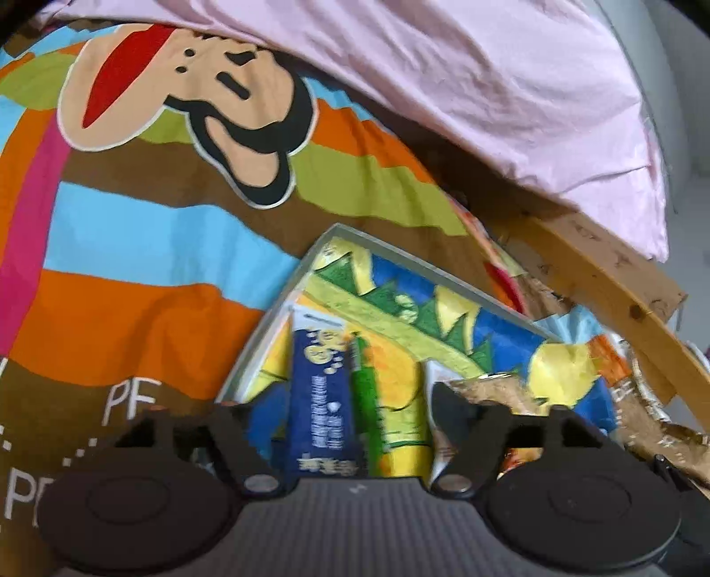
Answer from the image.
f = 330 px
The camera sees the grey-rimmed tray at x=424, y=266 at a depth of 322 millimeters.
As far as I can tell, the striped cartoon sheet at x=133, y=222 is 179 millimeters from the camera.
From where the picture was taken, the spot at pixel x=359, y=209 is about 337 millimeters away.
The range from the camera to the pink blanket at x=488, y=89 is 400 millimeters.
The depth at the dark blue stick packet at x=322, y=400 is 177 millimeters.
Of the spot at pixel x=508, y=98 and the green stick at x=366, y=400, the one with the larger depth is the spot at pixel x=508, y=98.
The image puts the spot at pixel x=231, y=452 at a depth of 69 millimeters.
The estimated distance from the pink blanket at x=488, y=89 to the striped cartoon sheet at x=133, y=222 is 503 millimeters.
